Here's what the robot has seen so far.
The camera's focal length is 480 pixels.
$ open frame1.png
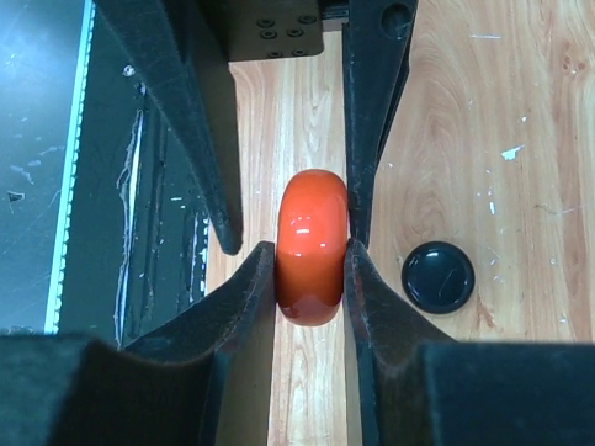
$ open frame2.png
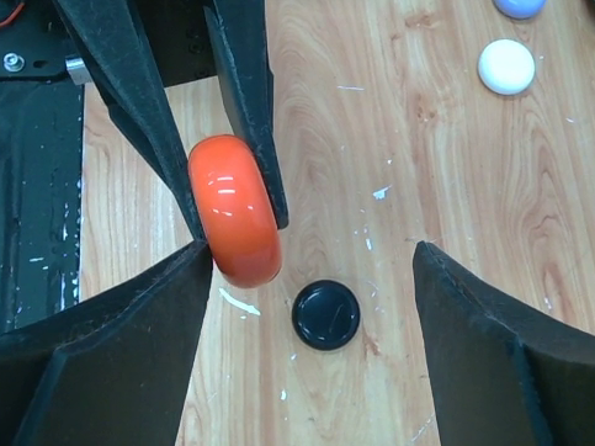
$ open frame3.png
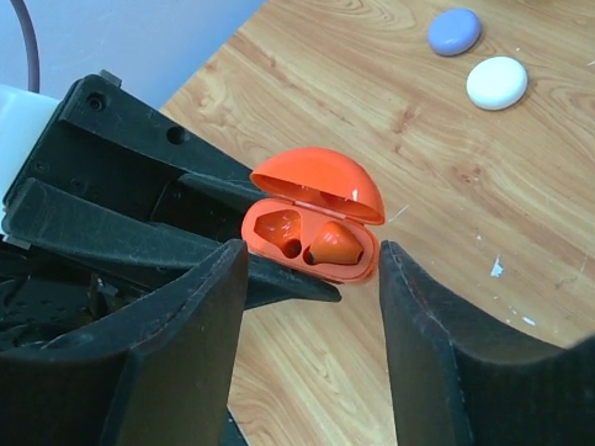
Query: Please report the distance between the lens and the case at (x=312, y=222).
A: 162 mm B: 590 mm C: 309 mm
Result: A
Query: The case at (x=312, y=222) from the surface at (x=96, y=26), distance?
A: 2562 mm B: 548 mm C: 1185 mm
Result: B
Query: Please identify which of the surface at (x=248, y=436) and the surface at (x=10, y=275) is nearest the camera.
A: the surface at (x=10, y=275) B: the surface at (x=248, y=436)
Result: A
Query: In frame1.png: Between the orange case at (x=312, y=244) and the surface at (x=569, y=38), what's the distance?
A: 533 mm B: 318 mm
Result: B
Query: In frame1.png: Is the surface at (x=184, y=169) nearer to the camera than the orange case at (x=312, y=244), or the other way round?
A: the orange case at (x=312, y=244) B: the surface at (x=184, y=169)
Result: A
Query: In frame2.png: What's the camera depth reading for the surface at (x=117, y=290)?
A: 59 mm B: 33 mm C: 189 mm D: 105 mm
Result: D
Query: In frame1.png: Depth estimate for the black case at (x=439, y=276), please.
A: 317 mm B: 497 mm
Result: A
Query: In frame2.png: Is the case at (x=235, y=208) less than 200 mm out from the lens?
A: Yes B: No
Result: A
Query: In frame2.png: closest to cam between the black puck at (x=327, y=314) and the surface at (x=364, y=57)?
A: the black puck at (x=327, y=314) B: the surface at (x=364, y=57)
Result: A
